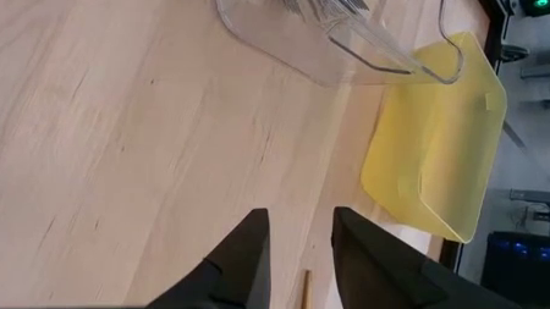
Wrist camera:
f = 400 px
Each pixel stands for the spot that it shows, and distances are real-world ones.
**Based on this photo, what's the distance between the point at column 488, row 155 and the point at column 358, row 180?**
around 16 centimeters

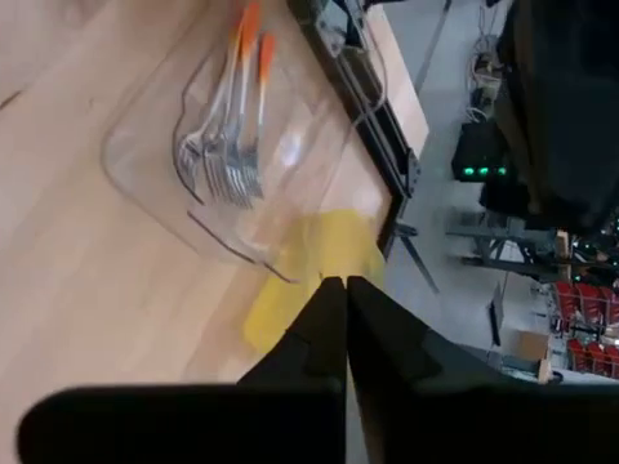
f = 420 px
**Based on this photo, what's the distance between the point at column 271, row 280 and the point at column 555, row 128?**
around 38 centimeters

